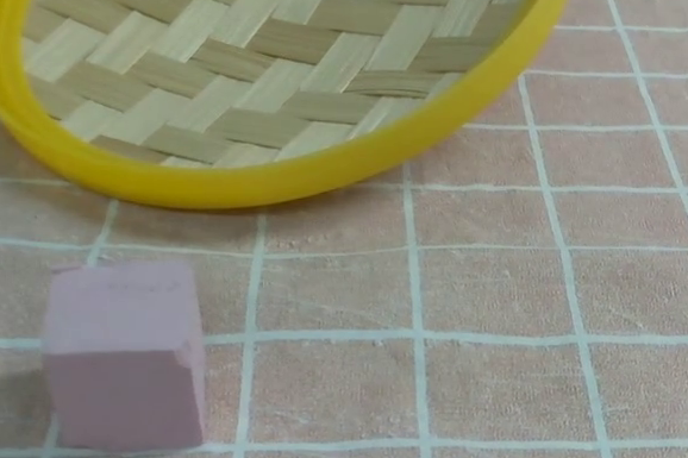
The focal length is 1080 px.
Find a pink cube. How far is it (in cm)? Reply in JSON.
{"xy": [120, 317], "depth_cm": 26.4}
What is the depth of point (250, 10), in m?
0.414
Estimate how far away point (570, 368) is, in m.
0.308
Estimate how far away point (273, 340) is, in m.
0.310
